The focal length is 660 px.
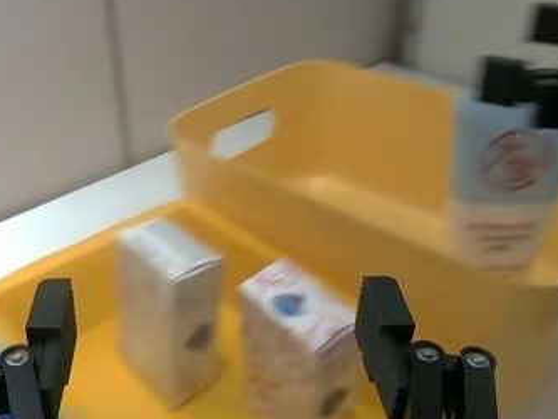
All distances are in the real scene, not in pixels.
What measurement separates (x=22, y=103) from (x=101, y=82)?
0.251 feet

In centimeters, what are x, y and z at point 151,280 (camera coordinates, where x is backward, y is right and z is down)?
(-37.0, -7.3, 4.1)

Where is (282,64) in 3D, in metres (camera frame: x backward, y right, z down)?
(-0.747, 0.002, -0.162)

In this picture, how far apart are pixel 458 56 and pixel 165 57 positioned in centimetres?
35.8

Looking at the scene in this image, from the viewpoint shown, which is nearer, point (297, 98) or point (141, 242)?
point (141, 242)

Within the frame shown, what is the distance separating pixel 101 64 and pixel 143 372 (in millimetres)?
274

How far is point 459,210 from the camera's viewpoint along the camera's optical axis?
0.43 metres

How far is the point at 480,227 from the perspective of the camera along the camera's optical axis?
42.8 centimetres

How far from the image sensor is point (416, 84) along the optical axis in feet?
1.85

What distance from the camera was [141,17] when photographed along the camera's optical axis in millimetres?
561

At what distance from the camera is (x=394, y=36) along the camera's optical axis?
898 millimetres

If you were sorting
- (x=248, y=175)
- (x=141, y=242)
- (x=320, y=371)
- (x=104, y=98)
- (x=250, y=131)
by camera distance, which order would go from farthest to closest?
(x=250, y=131), (x=104, y=98), (x=248, y=175), (x=141, y=242), (x=320, y=371)

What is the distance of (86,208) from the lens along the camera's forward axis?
23.33 inches

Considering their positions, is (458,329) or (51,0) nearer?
(458,329)

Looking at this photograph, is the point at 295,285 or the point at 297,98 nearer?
the point at 295,285

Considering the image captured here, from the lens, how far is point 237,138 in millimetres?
723

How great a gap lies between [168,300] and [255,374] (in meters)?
0.07

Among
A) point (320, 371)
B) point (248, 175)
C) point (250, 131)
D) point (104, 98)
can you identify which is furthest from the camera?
point (250, 131)

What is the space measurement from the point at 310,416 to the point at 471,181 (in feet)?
0.56

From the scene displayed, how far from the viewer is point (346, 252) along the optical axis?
406 millimetres

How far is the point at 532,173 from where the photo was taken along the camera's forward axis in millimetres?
400

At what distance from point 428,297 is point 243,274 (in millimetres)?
129

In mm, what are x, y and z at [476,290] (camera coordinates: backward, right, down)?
(-361, 102, 43)
